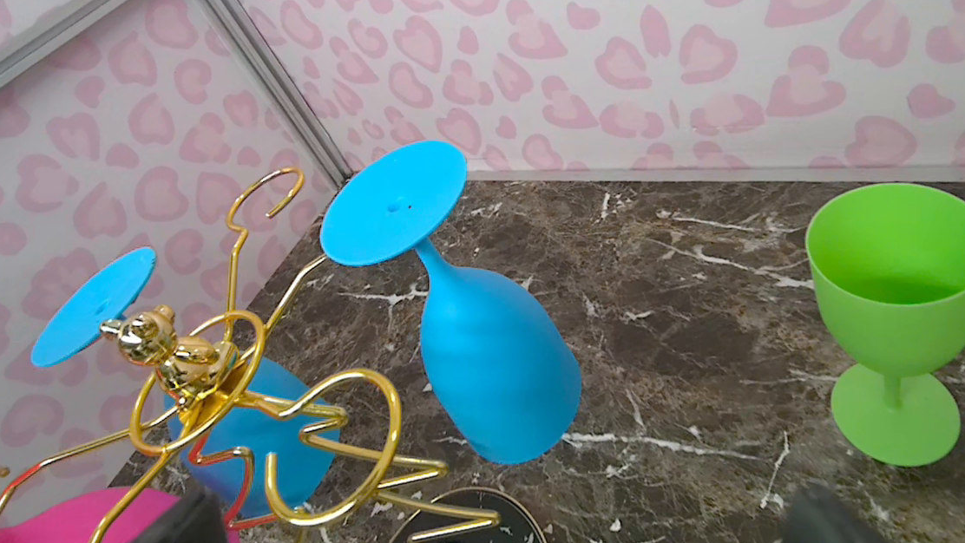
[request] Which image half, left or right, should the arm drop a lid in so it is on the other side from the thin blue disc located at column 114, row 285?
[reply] Right.
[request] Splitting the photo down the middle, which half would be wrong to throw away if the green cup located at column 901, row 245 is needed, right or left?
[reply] Right.
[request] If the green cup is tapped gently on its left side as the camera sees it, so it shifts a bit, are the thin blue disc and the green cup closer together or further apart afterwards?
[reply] Further apart.
